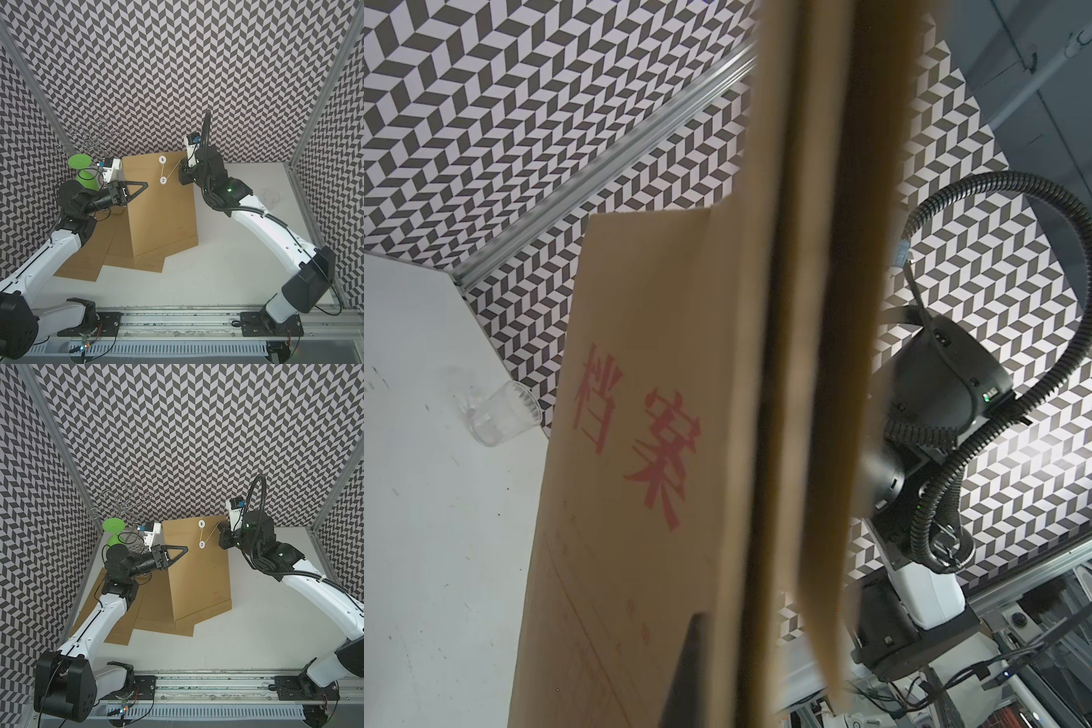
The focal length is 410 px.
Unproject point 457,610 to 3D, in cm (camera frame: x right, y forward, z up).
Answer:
(-29.3, 39.9, -24.9)

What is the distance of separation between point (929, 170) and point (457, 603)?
0.909 m

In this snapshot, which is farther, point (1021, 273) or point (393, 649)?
point (1021, 273)

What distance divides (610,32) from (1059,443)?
92.6cm

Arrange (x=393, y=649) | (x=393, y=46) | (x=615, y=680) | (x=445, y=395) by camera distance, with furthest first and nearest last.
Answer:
(x=445, y=395) > (x=393, y=46) > (x=393, y=649) > (x=615, y=680)

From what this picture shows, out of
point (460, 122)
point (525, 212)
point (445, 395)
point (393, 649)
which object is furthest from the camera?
point (525, 212)

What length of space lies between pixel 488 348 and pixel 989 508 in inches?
36.80

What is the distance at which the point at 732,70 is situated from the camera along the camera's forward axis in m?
0.731

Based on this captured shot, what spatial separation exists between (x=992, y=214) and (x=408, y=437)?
92.7 cm

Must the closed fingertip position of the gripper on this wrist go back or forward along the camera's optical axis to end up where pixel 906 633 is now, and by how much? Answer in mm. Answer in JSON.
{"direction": "forward", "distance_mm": 301}

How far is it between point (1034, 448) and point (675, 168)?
787 millimetres

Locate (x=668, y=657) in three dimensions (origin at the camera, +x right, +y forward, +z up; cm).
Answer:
(-1.4, 8.8, -6.3)

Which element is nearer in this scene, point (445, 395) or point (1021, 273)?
point (445, 395)

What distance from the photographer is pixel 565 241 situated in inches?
29.84

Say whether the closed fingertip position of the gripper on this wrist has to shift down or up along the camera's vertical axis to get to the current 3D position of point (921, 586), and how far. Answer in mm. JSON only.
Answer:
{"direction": "down", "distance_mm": 118}

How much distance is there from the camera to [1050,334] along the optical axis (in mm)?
750

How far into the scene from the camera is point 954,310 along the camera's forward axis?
73.9 centimetres

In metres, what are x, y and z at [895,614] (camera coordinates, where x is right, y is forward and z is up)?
(0.161, 0.397, -0.229)

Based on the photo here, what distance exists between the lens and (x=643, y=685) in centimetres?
9.3

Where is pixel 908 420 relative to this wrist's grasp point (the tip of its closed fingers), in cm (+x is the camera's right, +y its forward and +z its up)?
(10.7, 14.5, 2.6)

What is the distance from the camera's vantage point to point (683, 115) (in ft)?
2.411

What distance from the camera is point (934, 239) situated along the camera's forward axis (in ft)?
2.401

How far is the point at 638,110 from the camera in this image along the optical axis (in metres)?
0.694

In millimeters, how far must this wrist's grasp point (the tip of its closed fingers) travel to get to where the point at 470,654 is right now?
457

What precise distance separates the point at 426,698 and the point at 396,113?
56.5cm

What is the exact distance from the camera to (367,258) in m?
0.556

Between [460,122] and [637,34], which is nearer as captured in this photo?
[460,122]
